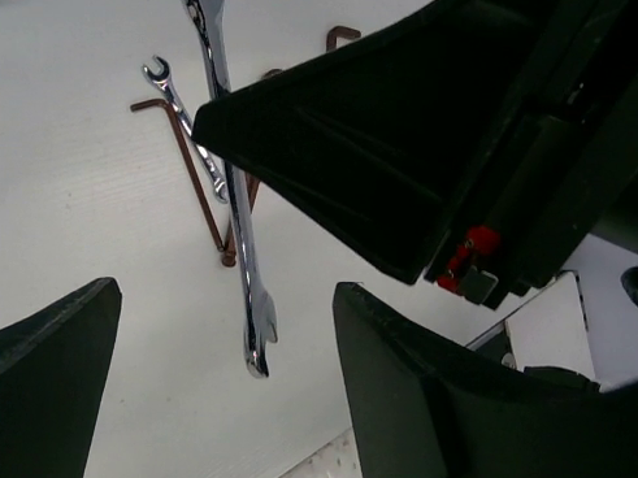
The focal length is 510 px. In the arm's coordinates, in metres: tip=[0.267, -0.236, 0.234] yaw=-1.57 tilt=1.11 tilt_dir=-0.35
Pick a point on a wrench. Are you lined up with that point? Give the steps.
Wrench: at (160, 78)
Where the gripper would land, going straight down: (46, 288)
Error right in the picture ~ 0.070 m
Error up in the picture ~ 0.155 m
Picture right, in the arm's axes = (cos(yaw), sin(yaw)) = (cos(-1.57), sin(-1.57)) = (0.001, -1.000)
Picture up, in the arm's axes = (-sin(yaw), cos(yaw)) = (1.000, 0.001)
Move = error right * picture right + error up * picture up = 0.070 * (0.001, -1.000) + 0.155 * (1.000, 0.001) = (0.155, -0.070) m
New position = tip + move = (0.267, -0.236) + (0.155, -0.070) = (0.422, -0.306) m
Distance to move = sqrt(0.155**2 + (-0.070)**2) = 0.170 m
Lined up (within 0.02 m)? 0.170 >= 0.02, so no
